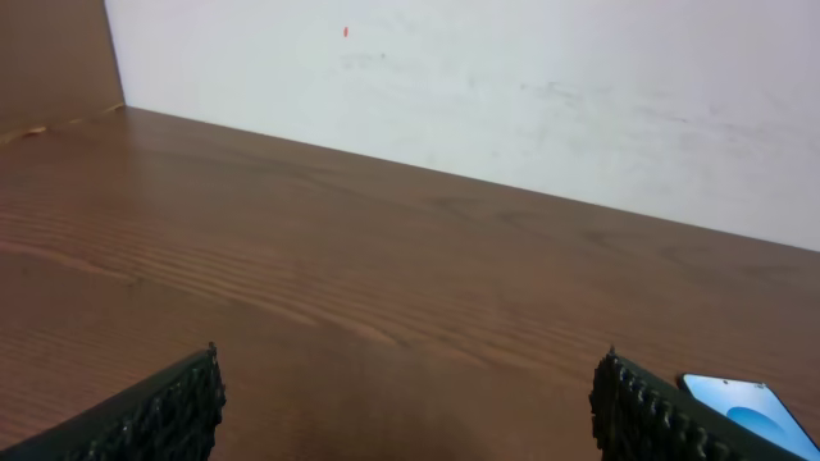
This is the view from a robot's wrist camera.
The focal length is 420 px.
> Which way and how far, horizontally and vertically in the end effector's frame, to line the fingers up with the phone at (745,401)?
right: 25.4 cm / down: 18.3 cm
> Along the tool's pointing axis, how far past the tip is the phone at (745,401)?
around 15.5 cm
